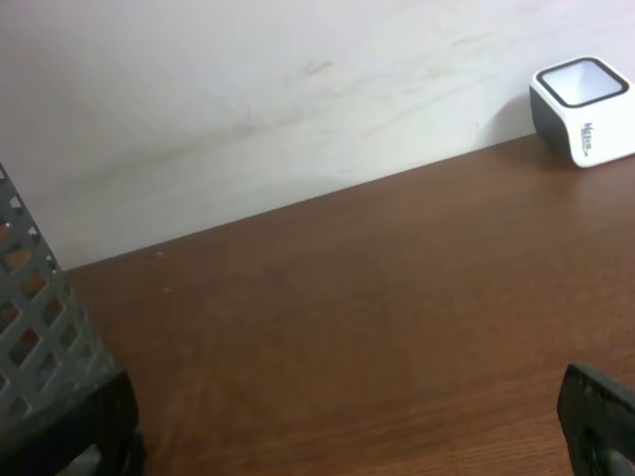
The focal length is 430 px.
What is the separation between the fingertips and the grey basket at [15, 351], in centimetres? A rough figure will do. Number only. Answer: 27
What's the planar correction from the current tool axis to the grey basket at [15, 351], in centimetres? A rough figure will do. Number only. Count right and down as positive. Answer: (-21, 11)
